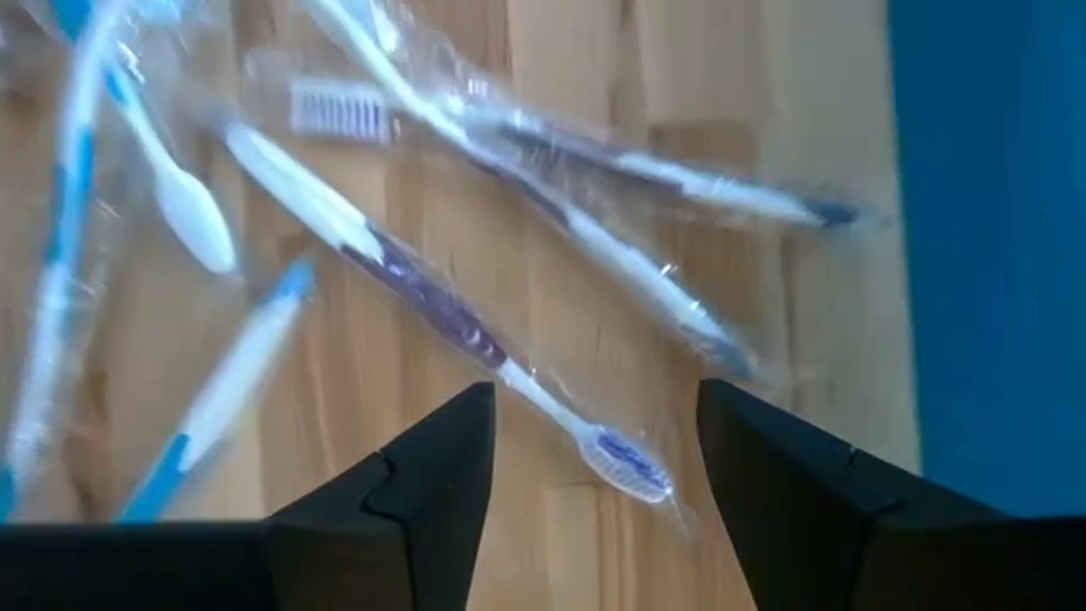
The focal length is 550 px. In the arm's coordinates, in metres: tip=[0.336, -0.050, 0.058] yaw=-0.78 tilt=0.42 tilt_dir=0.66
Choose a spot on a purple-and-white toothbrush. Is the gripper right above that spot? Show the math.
Purple-and-white toothbrush: pixel (452, 314)
Spot straight below the gripper: (574, 376)
Error right in the picture ~ -0.038 m
Error up in the picture ~ 0.020 m
Picture right, in the arm's axes = (cos(yaw), sin(yaw)) = (cos(-0.78), sin(-0.78)) = (0.711, -0.703)
Picture up, in the arm's axes = (-sin(yaw), cos(yaw)) = (0.703, 0.711)
Move = error right * picture right + error up * picture up = -0.038 * (0.711, -0.703) + 0.020 * (0.703, 0.711) = (-0.013, 0.041) m
Goal = tip + move = (0.336, -0.050) + (-0.013, 0.041) = (0.323, -0.009) m
Distance to move = sqrt((-0.013)**2 + 0.041**2) = 0.043 m
Lined up (within 0.02 m)? 0.043 >= 0.02, so no
